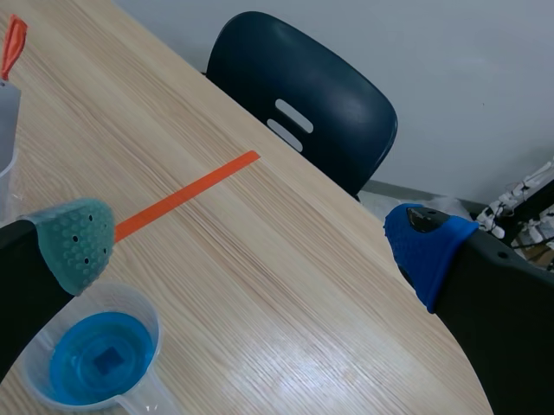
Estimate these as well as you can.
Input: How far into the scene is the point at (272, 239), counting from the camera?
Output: 453 millimetres.
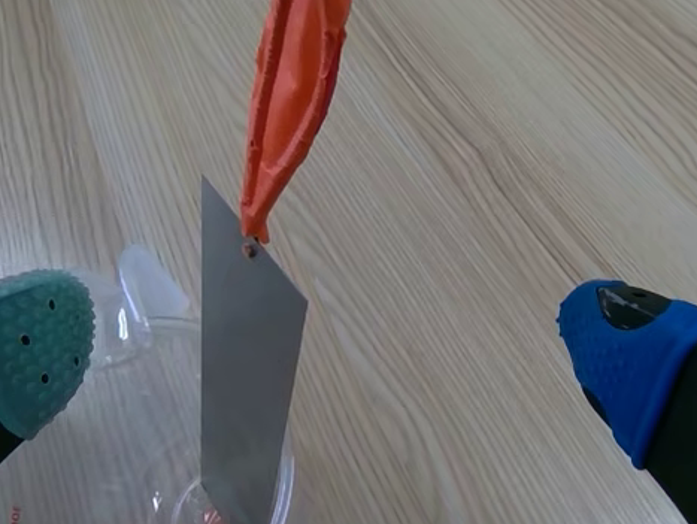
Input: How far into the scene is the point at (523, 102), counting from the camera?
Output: 314 millimetres.
